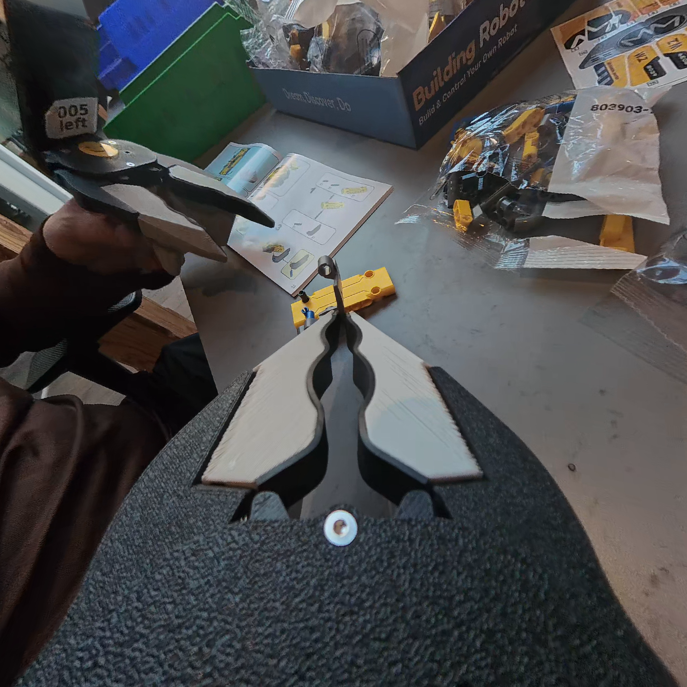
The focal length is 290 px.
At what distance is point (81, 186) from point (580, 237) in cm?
32.7

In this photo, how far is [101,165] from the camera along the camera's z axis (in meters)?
0.22

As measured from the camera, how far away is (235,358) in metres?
0.23

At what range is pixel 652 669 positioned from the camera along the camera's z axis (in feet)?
0.13

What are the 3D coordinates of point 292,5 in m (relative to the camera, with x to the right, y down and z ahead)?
(-0.037, -0.247, 0.211)

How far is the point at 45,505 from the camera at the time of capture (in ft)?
0.77

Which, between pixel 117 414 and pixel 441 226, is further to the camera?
pixel 117 414

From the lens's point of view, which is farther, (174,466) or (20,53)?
(20,53)

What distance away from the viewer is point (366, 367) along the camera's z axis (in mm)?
100

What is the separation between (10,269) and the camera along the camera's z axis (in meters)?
0.31

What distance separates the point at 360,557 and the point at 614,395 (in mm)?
135

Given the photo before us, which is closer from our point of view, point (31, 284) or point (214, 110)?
point (31, 284)

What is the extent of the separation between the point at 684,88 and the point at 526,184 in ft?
0.43

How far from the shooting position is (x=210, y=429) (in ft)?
0.24

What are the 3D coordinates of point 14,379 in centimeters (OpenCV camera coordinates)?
(-100.8, 11.1, 88.2)

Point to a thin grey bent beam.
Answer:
(332,278)

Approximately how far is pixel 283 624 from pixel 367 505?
0.374 feet

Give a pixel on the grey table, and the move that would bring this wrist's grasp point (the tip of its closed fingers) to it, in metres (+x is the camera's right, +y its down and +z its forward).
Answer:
[502,353], offset (0.083, 0.019, -0.004)

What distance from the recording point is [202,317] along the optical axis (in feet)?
0.93
